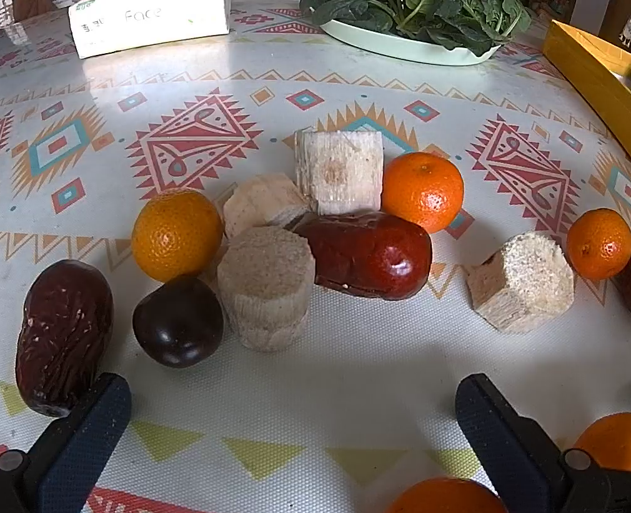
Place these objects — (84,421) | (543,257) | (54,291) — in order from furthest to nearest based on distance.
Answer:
(543,257) > (54,291) > (84,421)

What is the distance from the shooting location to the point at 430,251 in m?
0.12

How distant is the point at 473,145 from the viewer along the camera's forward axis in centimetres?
19.6

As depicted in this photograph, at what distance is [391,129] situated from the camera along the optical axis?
198 millimetres

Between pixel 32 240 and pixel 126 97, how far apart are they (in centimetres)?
12.4

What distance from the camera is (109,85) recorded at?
0.23 m

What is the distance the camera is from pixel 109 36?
25.1 centimetres

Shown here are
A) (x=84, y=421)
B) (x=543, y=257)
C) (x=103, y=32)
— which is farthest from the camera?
(x=103, y=32)

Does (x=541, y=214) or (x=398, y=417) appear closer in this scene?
(x=398, y=417)

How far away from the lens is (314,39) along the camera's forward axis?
27.8 centimetres

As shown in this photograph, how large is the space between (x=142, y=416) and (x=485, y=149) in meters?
0.21

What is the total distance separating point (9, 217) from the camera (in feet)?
0.49

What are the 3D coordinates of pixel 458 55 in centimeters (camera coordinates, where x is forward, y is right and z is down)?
(24.5, 10.8, -14.9)

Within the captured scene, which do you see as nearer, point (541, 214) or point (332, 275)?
point (332, 275)

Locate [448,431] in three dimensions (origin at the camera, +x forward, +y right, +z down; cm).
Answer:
(10.5, 4.2, 5.4)

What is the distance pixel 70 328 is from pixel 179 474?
0.05 m

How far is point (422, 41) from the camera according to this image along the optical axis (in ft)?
0.79

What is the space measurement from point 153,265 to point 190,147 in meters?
0.09

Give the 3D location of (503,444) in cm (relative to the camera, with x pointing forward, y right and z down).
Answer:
(7.7, 4.6, 4.5)

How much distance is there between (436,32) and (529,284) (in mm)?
209

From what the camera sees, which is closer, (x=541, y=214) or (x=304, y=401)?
(x=304, y=401)

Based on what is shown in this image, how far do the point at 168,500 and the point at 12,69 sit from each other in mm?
439

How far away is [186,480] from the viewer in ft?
0.30
